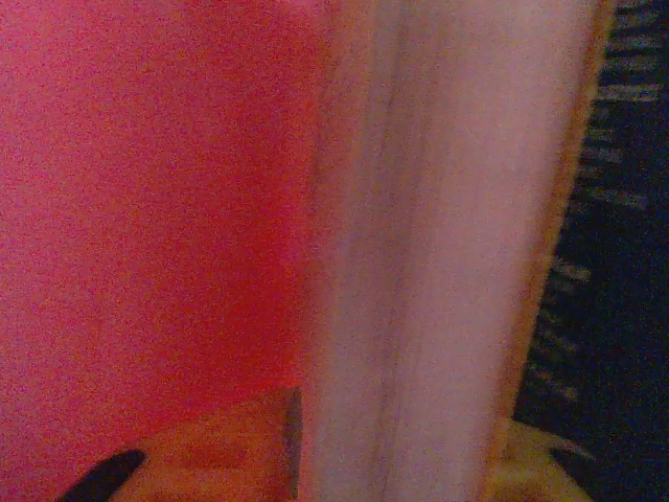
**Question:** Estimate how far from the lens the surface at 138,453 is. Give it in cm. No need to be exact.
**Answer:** The surface at 138,453 sits about 6 cm away.

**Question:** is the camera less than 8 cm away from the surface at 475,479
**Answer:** yep

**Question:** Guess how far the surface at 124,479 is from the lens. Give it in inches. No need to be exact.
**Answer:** It's about 2 in away.

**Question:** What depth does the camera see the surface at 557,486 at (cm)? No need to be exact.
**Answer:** Its depth is about 5 cm.

